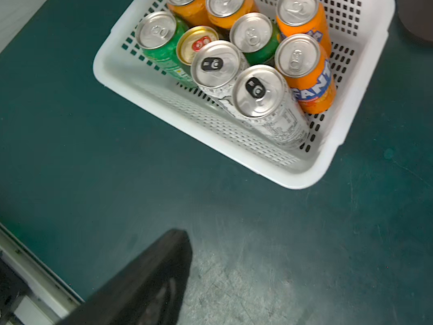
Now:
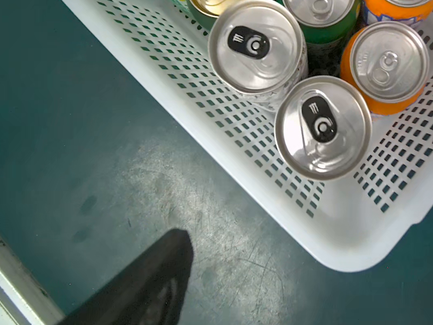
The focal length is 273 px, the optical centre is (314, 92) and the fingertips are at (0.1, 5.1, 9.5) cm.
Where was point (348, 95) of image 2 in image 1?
[269, 72]
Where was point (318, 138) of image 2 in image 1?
[256, 97]
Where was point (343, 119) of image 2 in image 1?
[268, 85]
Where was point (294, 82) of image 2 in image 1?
[242, 78]
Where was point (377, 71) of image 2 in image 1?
[291, 62]
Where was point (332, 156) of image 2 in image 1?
[265, 103]
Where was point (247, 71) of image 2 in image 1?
[213, 79]
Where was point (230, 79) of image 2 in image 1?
[205, 85]
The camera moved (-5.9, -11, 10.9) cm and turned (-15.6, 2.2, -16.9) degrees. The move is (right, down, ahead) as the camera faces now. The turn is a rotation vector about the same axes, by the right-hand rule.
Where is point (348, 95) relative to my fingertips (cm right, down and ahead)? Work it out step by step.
In image 1: (269, 72)
Lens distortion: small
Corrected for the turn = (269, 72) rotated by (15.6, -2.2, 16.9) degrees = (275, -21)
Parallax in y = -21 - 95 = -116 px
Pixels from centre = -21 - 92 = -113 px
Depth = (focal length · move down - pixels from centre · move ahead) / parallax = (273 · (-11) - (-113) · 10.9) / (-116) = (-3003 - (-1231.7)) / (-116) = -1771.3 / (-116) = 15.3 cm
Right of the camera = (x - centre x) · depth / focal length = (348 - 314) · 15.3 / 273 = 1.9 cm
Down from the camera = (y - centre y) · depth / focal length = (95 - 92) · 15.3 / 273 = 0.2 cm
From the fingertips = (right, down, depth) - fingertips = (1.9, 0.2, 15.3) - (0.1, 5.1, 9.5) = (1.8, -4.9, 5.8) cm
Between the fingers? no
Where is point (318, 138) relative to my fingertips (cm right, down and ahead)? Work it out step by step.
In image 1: (256, 97)
Lens distortion: small
Corrected for the turn = (256, 97) rotated by (15.6, -2.2, 16.9) degrees = (255, 2)
Parallax in y = 2 - 138 = -136 px
Pixels from centre = 2 - 92 = -90 px
Depth = (focal length · move down - pixels from centre · move ahead) / parallax = (273 · (-11) - (-90) · 10.9) / (-136) = (-3003 - (-981)) / (-136) = -2022 / (-136) = 14.9 cm
Right of the camera = (x - centre x) · depth / focal length = (318 - 314) · 14.9 / 273 = 0.2 cm
Down from the camera = (y - centre y) · depth / focal length = (138 - 92) · 14.9 / 273 = 2.5 cm
From the fingertips = (right, down, depth) - fingertips = (0.2, 2.5, 14.9) - (0.1, 5.1, 9.5) = (0.1, -2.6, 5.4) cm
Between the fingers? no
